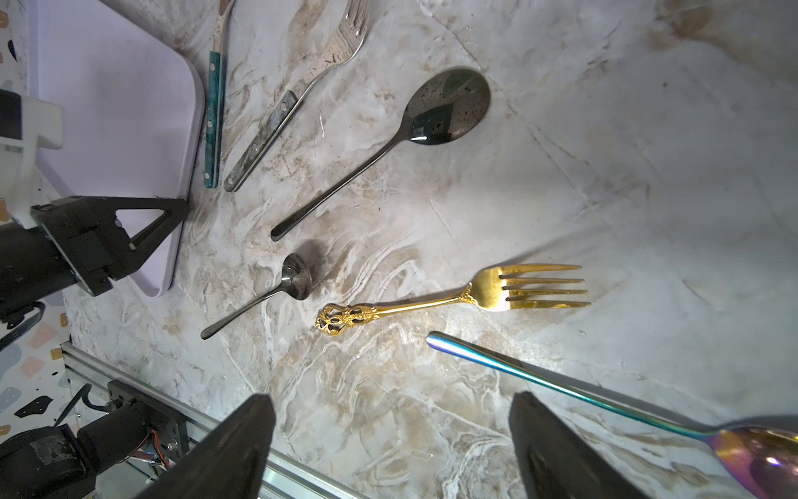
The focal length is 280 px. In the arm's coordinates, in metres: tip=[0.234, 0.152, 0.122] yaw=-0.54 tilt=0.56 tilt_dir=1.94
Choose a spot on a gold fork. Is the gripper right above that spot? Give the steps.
Gold fork: at (483, 292)
Going straight down, the gripper lands at: (467, 308)
Offset right in the image ≈ 0.011 m
Offset up in the image ≈ 0.013 m
Image right, in the arm's axes = (cos(yaw), sin(yaw)) = (cos(-0.54), sin(-0.54)) = (0.858, -0.514)
Image up, in the arm's axes = (-sin(yaw), cos(yaw)) = (0.514, 0.858)
Move = offset right * image right + offset up * image up = 0.011 * (0.858, -0.514) + 0.013 * (0.514, 0.858) = (0.016, 0.005) m
New position = tip + move = (0.234, 0.152) + (0.016, 0.005) = (0.250, 0.157) m
Distance to move = sqrt(0.016^2 + 0.005^2) = 0.017 m
Lined up (within 0.02 m)? 0.017 < 0.02, so yes
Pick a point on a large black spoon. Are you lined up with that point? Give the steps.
Large black spoon: at (415, 129)
Going straight down, the gripper lands at: (467, 308)
Offset right in the image ≈ -0.037 m
Offset up in the image ≈ 0.112 m
Image right, in the arm's axes = (cos(yaw), sin(yaw)) = (cos(-0.54), sin(-0.54)) = (0.858, -0.514)
Image up, in the arm's axes = (-sin(yaw), cos(yaw)) = (0.514, 0.858)
Move = offset right * image right + offset up * image up = -0.037 * (0.858, -0.514) + 0.112 * (0.514, 0.858) = (0.026, 0.115) m
New position = tip + move = (0.234, 0.152) + (0.026, 0.115) = (0.260, 0.267) m
Distance to move = sqrt(0.026^2 + 0.115^2) = 0.118 m
Lined up (within 0.02 m)? 0.118 >= 0.02, so no
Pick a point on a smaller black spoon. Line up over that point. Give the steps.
Smaller black spoon: at (294, 276)
Going straight down, the gripper lands at: (467, 308)
Offset right in the image ≈ -0.137 m
Offset up in the image ≈ 0.011 m
Image right, in the arm's axes = (cos(yaw), sin(yaw)) = (cos(-0.54), sin(-0.54)) = (0.858, -0.514)
Image up, in the arm's axes = (-sin(yaw), cos(yaw)) = (0.514, 0.858)
Move = offset right * image right + offset up * image up = -0.137 * (0.858, -0.514) + 0.011 * (0.514, 0.858) = (-0.112, 0.080) m
New position = tip + move = (0.234, 0.152) + (-0.112, 0.080) = (0.122, 0.232) m
Distance to move = sqrt((-0.112)^2 + 0.080^2) = 0.138 m
Lined up to begin with (within 0.02 m)? 0.138 >= 0.02, so no
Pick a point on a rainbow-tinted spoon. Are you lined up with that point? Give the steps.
Rainbow-tinted spoon: at (561, 382)
Going straight down, the gripper lands at: (467, 308)
Offset right in the image ≈ 0.059 m
Offset up in the image ≈ -0.037 m
Image right, in the arm's axes = (cos(yaw), sin(yaw)) = (cos(-0.54), sin(-0.54)) = (0.858, -0.514)
Image up, in the arm's axes = (-sin(yaw), cos(yaw)) = (0.514, 0.858)
Move = offset right * image right + offset up * image up = 0.059 * (0.858, -0.514) + (-0.037) * (0.514, 0.858) = (0.032, -0.062) m
New position = tip + move = (0.234, 0.152) + (0.032, -0.062) = (0.266, 0.090) m
Distance to move = sqrt(0.032^2 + (-0.062)^2) = 0.070 m
Lined up (within 0.02 m)? 0.070 >= 0.02, so no
